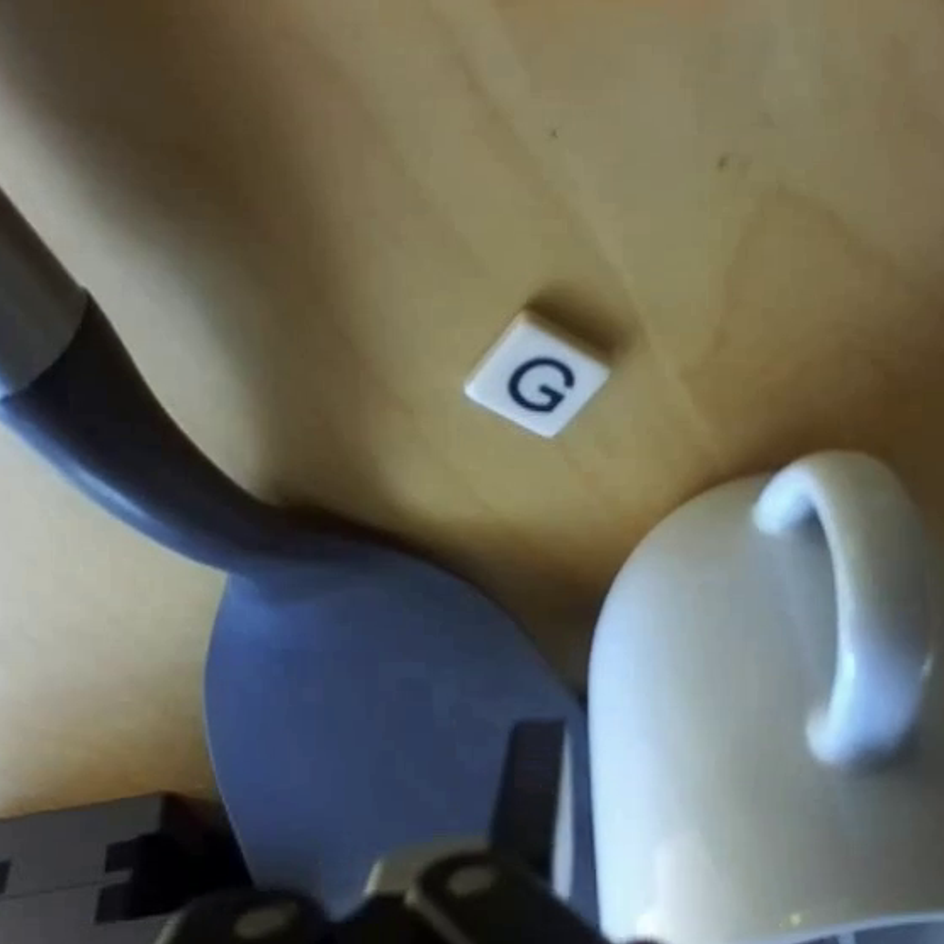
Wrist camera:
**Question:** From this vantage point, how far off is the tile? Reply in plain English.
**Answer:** The tile is at a depth of 20.4cm.

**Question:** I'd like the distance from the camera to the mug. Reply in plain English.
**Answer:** Seen from the camera, the mug lies at a depth of 19.0cm.

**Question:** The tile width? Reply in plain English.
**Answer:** The true width of the tile is 1.8cm.

